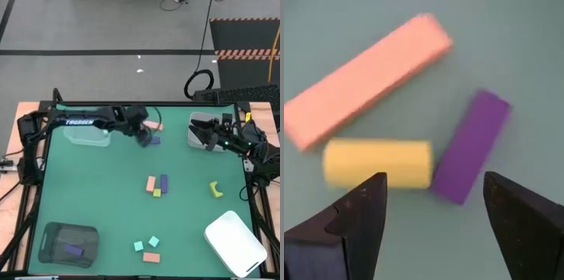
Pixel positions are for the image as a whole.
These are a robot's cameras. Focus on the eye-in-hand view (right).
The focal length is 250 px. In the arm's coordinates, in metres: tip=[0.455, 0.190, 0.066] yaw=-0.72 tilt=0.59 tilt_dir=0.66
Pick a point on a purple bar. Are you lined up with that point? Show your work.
Purple bar: pixel (471, 145)
Going straight down, the gripper lands at: (416, 191)
Error right in the picture ≈ 0.032 m
Error up in the picture ≈ 0.028 m
Picture right, in the arm's axes = (cos(yaw), sin(yaw)) = (cos(-0.72), sin(-0.72)) = (0.752, -0.659)
Picture up, in the arm's axes = (-sin(yaw), cos(yaw)) = (0.659, 0.752)
Move = error right * picture right + error up * picture up = 0.032 * (0.752, -0.659) + 0.028 * (0.659, 0.752) = (0.043, 0.000) m
Goal = tip + move = (0.455, 0.190) + (0.043, 0.000) = (0.498, 0.190) m
Length of the move = sqrt(0.043^2 + 0.000^2) = 0.043 m
Lined up (within 0.02 m)? 0.043 >= 0.02, so no
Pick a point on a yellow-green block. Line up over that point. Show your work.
Yellow-green block: pixel (377, 162)
Going straight down, the gripper lands at: (416, 191)
Error right in the picture ≈ -0.026 m
Error up in the picture ≈ 0.014 m
Picture right, in the arm's axes = (cos(yaw), sin(yaw)) = (cos(-0.72), sin(-0.72)) = (0.752, -0.659)
Picture up, in the arm's axes = (-sin(yaw), cos(yaw)) = (0.659, 0.752)
Move = error right * picture right + error up * picture up = -0.026 * (0.752, -0.659) + 0.014 * (0.659, 0.752) = (-0.010, 0.028) m
Goal = tip + move = (0.455, 0.190) + (-0.010, 0.028) = (0.445, 0.218) m
Length of the move = sqrt((-0.010)^2 + 0.028^2) = 0.030 m
Already lined up (within 0.02 m)? 0.030 >= 0.02, so no
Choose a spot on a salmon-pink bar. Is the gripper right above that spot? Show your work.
Salmon-pink bar: pixel (365, 79)
Going straight down, the gripper lands at: (416, 191)
Error right in the picture ≈ -0.036 m
Error up in the picture ≈ 0.068 m
Picture right, in the arm's axes = (cos(yaw), sin(yaw)) = (cos(-0.72), sin(-0.72)) = (0.752, -0.659)
Picture up, in the arm's axes = (-sin(yaw), cos(yaw)) = (0.659, 0.752)
Move = error right * picture right + error up * picture up = -0.036 * (0.752, -0.659) + 0.068 * (0.659, 0.752) = (0.018, 0.075) m
Goal = tip + move = (0.455, 0.190) + (0.018, 0.075) = (0.473, 0.265) m
Length of the move = sqrt(0.018^2 + 0.075^2) = 0.077 m
Lined up (within 0.02 m)? 0.077 >= 0.02, so no
